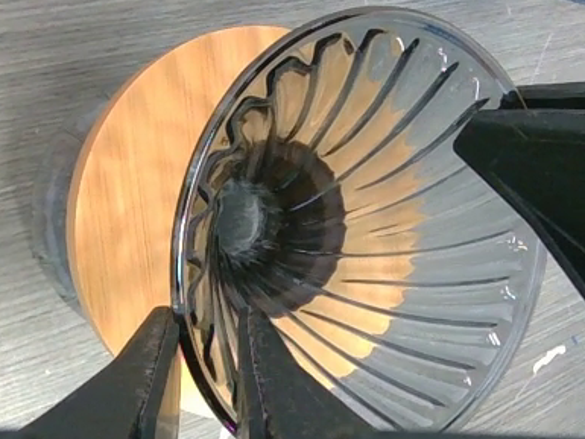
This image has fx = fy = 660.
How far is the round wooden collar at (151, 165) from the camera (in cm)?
18.4
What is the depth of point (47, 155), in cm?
27.4
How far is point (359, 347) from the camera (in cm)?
18.7
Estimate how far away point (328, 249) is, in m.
0.201
